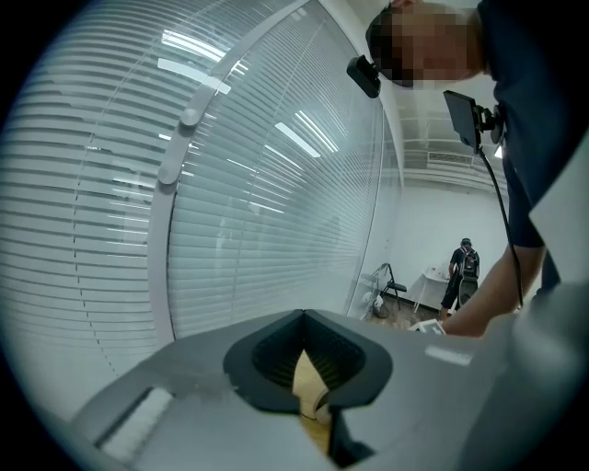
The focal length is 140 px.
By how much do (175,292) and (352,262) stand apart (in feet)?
2.915

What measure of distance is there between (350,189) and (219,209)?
599 mm

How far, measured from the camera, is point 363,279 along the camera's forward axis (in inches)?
44.72

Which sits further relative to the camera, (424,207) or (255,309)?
(424,207)

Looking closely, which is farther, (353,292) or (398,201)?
(398,201)

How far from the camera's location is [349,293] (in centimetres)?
95.0

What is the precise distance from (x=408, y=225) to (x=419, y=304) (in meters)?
1.746

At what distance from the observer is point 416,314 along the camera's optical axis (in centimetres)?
185.8

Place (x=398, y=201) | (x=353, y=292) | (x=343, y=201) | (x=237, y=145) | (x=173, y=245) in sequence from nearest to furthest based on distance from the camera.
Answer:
1. (x=173, y=245)
2. (x=237, y=145)
3. (x=343, y=201)
4. (x=353, y=292)
5. (x=398, y=201)

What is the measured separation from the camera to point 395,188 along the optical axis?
1.710m

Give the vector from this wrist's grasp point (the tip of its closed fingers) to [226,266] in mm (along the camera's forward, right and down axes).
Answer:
(182, -168, 14)

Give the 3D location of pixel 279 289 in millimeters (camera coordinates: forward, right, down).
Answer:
(427, -59, 169)

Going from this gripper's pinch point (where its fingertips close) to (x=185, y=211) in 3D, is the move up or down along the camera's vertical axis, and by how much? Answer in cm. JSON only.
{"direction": "up", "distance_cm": 10.1}

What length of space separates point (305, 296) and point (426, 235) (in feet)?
10.728

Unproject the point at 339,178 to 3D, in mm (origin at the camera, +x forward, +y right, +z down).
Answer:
(558, 178, -253)

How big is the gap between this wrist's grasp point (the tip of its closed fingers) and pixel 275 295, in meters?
0.348

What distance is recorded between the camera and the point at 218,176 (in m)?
0.242

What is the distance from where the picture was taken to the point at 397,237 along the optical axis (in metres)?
2.713

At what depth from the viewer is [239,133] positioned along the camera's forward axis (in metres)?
0.247

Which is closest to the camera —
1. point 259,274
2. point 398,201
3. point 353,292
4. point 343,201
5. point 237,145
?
point 237,145

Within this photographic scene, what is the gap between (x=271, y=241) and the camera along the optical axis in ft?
1.225

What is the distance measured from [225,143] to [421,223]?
3.572 metres

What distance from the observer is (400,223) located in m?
2.686

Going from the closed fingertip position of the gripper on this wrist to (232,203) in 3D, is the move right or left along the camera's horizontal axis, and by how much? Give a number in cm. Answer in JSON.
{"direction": "left", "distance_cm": 14.7}

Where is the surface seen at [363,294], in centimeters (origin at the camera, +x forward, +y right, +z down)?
(133.6, 70.6, 61.9)

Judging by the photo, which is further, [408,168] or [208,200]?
[408,168]

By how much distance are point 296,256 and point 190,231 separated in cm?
31.5
